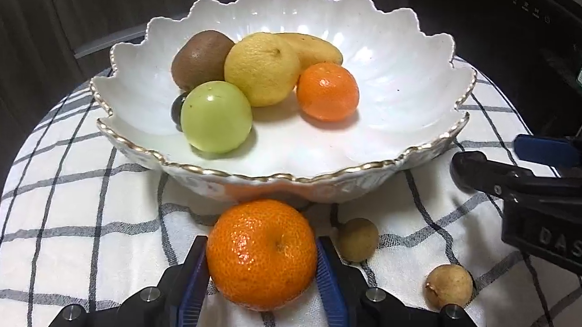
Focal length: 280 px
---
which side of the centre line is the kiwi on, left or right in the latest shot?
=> left
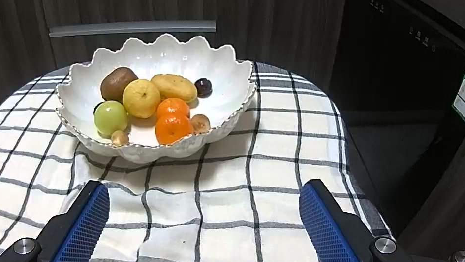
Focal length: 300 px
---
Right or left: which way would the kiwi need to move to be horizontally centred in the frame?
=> right
